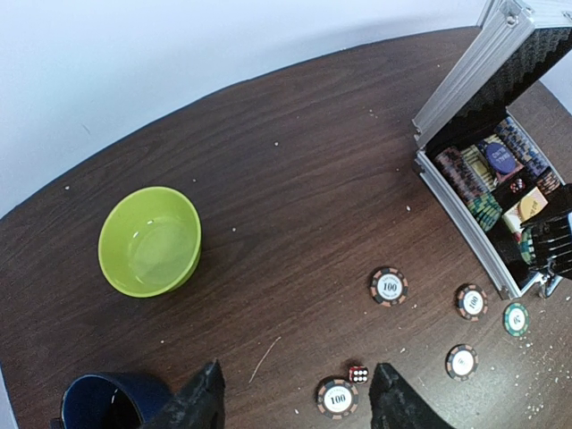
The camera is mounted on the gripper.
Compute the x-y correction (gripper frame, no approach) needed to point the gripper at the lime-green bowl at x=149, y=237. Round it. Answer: left by 6 inches, down by 2 inches
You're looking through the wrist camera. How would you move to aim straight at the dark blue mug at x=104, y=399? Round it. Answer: left by 7 inches, down by 6 inches
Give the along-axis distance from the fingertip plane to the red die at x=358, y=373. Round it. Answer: 5 inches
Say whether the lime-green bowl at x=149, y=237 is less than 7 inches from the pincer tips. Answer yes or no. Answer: no
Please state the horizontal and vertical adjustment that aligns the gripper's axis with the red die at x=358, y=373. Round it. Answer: right by 2 inches, down by 6 inches
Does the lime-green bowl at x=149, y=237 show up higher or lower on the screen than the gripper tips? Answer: higher
